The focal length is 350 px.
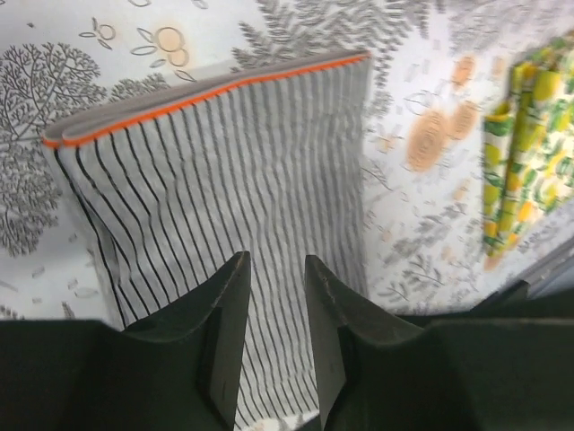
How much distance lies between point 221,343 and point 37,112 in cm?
12.1

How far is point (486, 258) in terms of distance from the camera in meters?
0.395

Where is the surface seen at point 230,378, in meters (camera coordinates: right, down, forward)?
(-0.013, 0.041, 0.089)

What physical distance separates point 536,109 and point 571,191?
0.544ft

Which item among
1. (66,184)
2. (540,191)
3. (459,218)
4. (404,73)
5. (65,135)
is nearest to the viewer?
(65,135)

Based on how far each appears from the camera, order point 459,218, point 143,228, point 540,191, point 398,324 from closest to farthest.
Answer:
1. point 398,324
2. point 143,228
3. point 459,218
4. point 540,191

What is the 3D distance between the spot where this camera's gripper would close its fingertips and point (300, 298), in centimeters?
11.2

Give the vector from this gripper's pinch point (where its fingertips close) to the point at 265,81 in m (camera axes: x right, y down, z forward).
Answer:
(-0.005, -0.081, 0.013)

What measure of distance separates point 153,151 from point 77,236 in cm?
5.5

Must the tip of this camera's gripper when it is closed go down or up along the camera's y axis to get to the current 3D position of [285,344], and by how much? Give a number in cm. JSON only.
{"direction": "down", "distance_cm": 7.7}

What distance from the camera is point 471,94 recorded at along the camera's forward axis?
269 mm

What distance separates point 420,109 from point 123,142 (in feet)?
0.652

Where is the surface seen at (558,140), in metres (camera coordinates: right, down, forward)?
(0.273, -0.077, 0.341)

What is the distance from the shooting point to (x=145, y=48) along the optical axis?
0.146m

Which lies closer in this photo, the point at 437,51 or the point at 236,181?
the point at 236,181

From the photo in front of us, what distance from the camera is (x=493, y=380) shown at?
0.030 m

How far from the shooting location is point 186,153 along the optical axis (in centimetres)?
15.8

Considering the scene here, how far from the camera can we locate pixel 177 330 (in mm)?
70

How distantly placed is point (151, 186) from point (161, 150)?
18mm

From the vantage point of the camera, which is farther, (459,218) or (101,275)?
(459,218)

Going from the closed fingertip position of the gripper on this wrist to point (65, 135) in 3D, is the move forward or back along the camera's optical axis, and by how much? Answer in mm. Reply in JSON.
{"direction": "back", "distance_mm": 24}

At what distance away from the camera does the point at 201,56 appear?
158 millimetres

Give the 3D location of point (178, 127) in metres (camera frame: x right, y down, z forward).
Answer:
(-0.043, -0.038, 0.148)

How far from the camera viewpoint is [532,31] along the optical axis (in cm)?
27.9

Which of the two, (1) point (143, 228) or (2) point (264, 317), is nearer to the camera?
(1) point (143, 228)

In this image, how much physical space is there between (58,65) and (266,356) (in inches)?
8.55

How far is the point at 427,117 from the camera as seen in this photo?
0.252 meters
